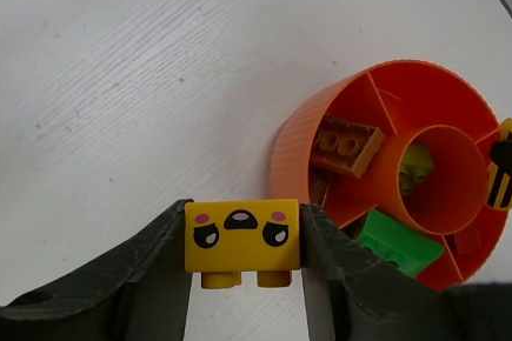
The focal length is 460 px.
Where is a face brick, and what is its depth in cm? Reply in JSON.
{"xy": [243, 241], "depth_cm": 12.6}
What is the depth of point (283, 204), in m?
0.13
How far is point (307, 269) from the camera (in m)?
0.11
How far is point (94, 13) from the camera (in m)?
0.32
